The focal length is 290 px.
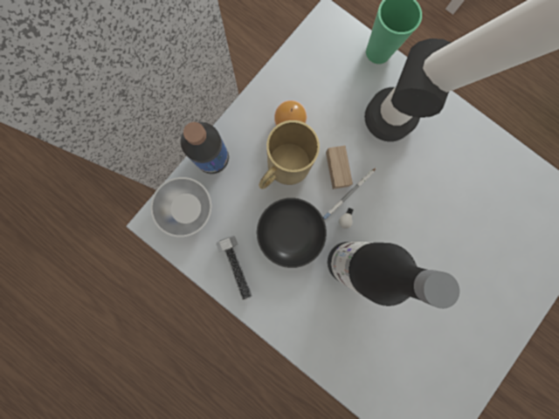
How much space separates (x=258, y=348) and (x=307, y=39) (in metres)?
1.276

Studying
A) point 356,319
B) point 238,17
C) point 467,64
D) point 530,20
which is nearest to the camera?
point 530,20

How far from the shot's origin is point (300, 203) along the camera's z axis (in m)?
0.528

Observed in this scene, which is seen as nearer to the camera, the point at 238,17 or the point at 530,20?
the point at 530,20

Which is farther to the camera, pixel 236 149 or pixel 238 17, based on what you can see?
pixel 238 17

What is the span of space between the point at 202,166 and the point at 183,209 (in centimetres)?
9.6

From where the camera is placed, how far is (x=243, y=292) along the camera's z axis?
508mm

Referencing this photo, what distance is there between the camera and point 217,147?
18.15 inches

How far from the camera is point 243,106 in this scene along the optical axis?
56.7cm

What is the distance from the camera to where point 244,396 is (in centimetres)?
135.4

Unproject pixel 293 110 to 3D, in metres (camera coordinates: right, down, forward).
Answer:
(0.023, -0.172, 0.511)

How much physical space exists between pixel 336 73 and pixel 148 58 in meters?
0.553

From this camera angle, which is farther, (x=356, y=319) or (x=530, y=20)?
(x=356, y=319)

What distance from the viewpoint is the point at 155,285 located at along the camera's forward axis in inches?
54.92

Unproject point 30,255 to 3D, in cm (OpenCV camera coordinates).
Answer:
(-117.9, 21.7, 139.4)

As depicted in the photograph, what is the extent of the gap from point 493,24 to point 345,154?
0.864ft

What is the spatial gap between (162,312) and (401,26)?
1408mm

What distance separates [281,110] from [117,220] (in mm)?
1220

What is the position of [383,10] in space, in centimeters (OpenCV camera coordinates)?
(18.2, -34.6, 51.4)

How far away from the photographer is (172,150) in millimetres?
1283

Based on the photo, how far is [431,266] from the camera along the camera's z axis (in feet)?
1.787

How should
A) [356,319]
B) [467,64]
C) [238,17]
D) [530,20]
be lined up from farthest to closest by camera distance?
[238,17], [356,319], [467,64], [530,20]

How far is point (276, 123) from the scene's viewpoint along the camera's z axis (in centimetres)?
53.1
